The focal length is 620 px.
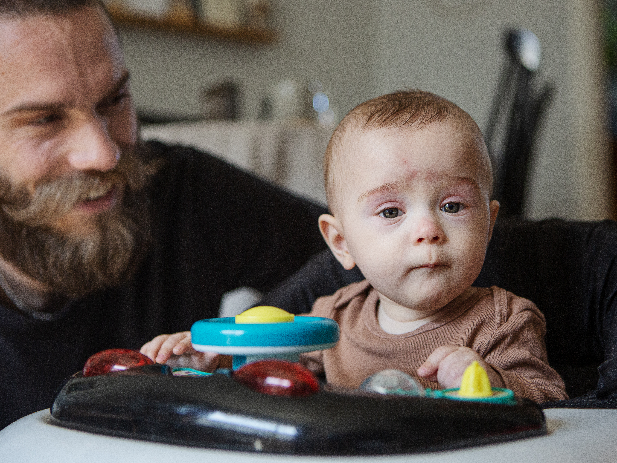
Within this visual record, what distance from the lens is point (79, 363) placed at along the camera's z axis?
3.84 ft

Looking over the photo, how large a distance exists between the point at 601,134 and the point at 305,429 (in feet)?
11.2

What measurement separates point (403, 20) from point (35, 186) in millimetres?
3413

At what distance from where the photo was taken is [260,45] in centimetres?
362

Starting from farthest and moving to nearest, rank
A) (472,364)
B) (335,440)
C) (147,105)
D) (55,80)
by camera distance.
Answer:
(147,105)
(55,80)
(472,364)
(335,440)

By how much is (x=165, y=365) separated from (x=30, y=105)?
62 centimetres

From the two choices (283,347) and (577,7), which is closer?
(283,347)

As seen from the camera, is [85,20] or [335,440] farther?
[85,20]

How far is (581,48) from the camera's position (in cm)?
334

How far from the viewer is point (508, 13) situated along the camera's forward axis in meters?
3.53

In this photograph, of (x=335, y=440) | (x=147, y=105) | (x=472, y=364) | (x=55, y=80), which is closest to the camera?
(x=335, y=440)

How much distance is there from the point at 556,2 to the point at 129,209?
302cm

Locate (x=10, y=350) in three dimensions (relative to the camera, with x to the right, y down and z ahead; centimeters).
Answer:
(-53, 21, 111)

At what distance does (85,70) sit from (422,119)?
25.5 inches

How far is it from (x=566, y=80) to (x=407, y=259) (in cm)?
319

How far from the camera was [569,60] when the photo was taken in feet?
11.1

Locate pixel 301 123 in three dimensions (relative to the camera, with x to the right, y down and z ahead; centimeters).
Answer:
(-3, -39, 224)

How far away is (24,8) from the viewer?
1029 millimetres

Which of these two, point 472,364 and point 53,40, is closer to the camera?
point 472,364

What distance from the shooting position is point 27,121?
3.40ft

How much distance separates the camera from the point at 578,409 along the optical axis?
22.0 inches

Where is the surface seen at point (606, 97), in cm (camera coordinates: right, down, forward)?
(168, -76, 352)

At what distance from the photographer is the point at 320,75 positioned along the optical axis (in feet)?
12.7
